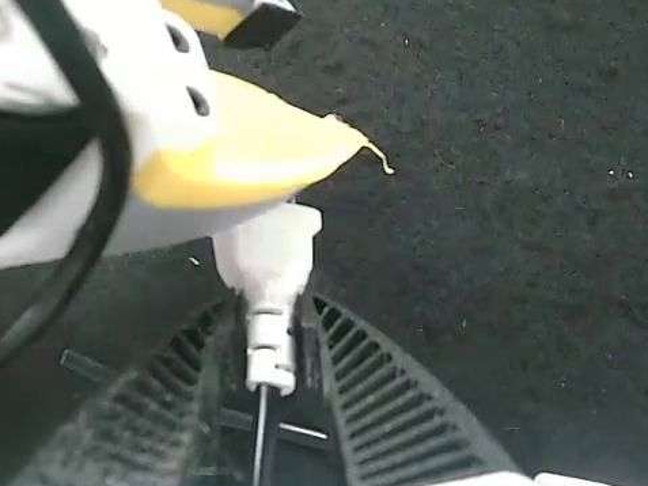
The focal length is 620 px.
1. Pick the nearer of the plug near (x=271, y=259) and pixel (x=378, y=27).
plug near (x=271, y=259)
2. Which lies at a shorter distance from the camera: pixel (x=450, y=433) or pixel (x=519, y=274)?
pixel (x=450, y=433)
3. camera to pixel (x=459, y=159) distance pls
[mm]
210
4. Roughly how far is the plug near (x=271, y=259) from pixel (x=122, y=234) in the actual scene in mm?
39
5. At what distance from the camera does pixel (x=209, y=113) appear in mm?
84
